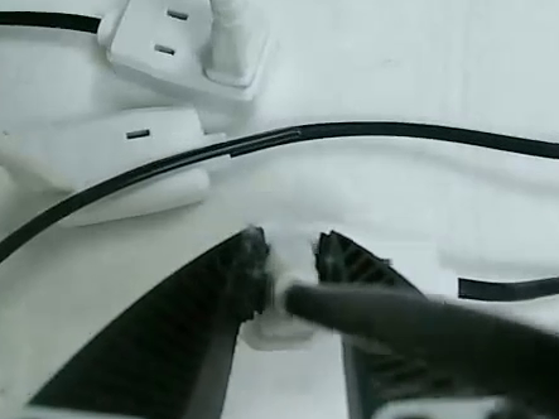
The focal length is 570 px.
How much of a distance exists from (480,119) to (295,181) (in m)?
0.067

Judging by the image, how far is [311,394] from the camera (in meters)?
0.181

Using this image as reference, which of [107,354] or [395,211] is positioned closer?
[107,354]

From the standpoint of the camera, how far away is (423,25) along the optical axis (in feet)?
0.654

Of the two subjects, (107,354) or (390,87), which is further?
(390,87)

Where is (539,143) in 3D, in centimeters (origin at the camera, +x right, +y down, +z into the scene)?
(8.5, -2.2, 18.6)

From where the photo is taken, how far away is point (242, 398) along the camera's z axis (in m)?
0.180

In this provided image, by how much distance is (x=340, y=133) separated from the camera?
0.615 feet

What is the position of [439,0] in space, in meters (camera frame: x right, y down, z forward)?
(0.058, -0.075, 0.201)

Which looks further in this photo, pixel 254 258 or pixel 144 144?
pixel 144 144

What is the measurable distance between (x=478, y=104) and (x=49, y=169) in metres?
0.139

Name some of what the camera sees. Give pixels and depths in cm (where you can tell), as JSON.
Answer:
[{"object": "double outlet block", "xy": [158, 41], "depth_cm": 17.5}, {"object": "white two-prong plug", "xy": [271, 319]}, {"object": "black cord", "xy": [420, 134]}]

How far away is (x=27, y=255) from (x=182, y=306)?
9.9 centimetres

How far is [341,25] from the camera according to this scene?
0.650ft

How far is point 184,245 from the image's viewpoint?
18.6 cm

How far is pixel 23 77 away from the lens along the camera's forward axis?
19.2 cm

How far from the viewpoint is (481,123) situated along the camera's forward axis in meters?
0.195

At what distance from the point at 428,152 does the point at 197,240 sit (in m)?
0.082
